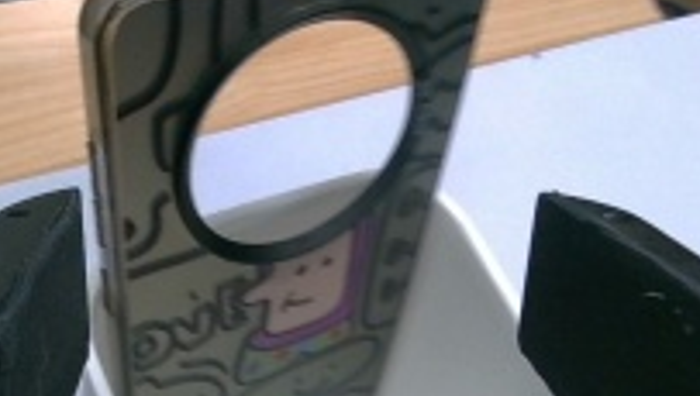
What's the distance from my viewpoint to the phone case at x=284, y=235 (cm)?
About 16.4 centimetres.
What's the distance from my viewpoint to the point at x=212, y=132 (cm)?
About 31.7 centimetres.
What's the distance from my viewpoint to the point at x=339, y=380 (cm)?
About 20.9 centimetres.
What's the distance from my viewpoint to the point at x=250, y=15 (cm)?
About 12.0 centimetres.
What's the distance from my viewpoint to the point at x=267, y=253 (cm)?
About 15.5 centimetres.
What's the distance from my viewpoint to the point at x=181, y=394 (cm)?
About 16.8 centimetres.
